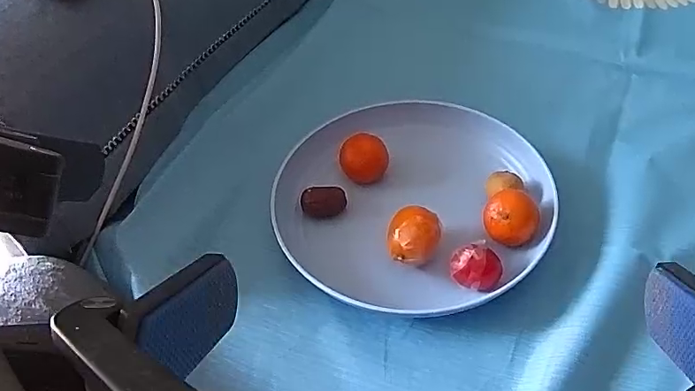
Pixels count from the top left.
If a camera's view just spans the orange fruit seen at (508, 218), would the plate seen at (445, 149) at that same distance fit inside it too? Format: JSON
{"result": "no"}

If I pad the canvas so the orange fruit seen at (508, 218) ends up centred, which side needs the extra padding, left or right? Format: JSON
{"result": "right"}

